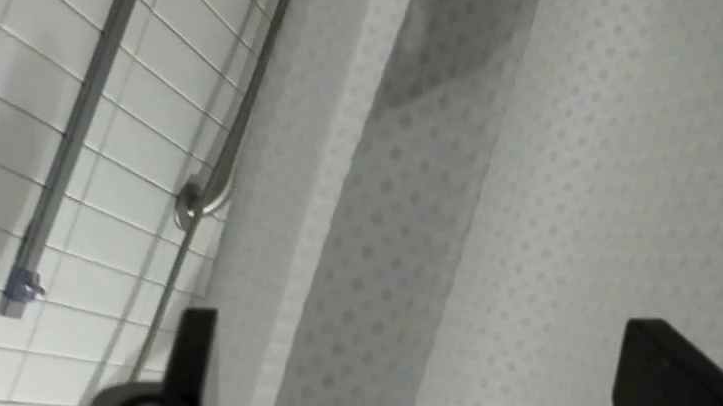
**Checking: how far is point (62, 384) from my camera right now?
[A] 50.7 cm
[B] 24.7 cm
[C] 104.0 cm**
C

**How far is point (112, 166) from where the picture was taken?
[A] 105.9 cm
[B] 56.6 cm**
A

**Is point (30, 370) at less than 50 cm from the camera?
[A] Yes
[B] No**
B

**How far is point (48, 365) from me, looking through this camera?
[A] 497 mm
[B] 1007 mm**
B

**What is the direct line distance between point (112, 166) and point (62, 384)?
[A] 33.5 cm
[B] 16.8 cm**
A

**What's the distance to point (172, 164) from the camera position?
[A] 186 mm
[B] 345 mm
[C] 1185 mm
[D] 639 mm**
C

